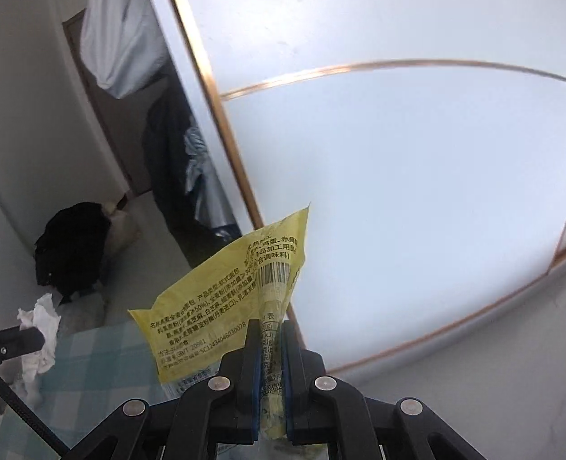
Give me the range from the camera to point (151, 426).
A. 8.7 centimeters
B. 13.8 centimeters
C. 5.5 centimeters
C
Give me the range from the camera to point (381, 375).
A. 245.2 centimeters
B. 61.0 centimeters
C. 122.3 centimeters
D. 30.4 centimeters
B
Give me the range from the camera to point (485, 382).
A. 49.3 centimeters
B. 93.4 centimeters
A
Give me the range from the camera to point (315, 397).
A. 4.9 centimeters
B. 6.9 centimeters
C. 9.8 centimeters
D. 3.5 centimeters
B
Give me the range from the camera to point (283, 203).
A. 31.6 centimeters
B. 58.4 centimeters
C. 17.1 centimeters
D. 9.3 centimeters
A
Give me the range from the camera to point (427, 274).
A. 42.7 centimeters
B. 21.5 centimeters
A
